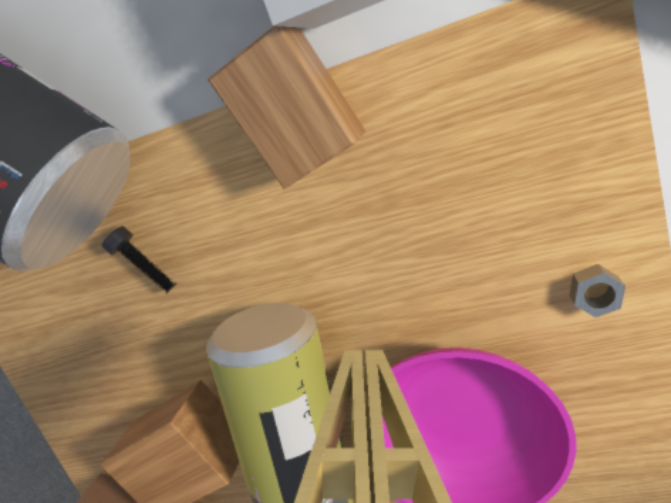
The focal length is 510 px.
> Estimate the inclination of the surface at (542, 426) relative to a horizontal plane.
47 degrees
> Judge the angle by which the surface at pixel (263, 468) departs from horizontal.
8 degrees
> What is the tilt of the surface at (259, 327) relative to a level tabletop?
90 degrees
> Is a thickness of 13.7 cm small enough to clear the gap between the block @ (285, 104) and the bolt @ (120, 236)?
no
